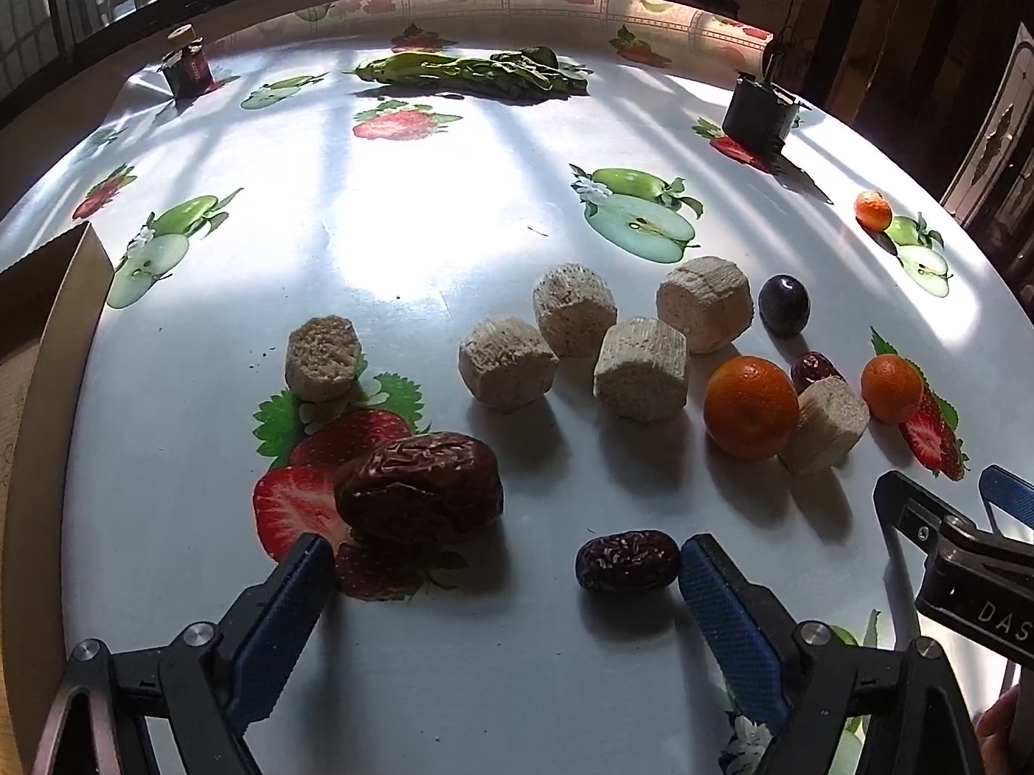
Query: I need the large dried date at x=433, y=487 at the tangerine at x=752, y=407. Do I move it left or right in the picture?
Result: Right
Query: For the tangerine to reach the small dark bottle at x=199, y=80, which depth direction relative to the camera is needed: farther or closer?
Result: Farther
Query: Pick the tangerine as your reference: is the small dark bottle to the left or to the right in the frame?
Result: Left
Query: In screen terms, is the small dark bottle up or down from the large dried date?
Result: Up
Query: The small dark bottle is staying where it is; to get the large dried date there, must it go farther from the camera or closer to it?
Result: Farther
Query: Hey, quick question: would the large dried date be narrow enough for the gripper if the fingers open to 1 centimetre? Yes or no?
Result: No
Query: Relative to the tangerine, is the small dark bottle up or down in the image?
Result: Up
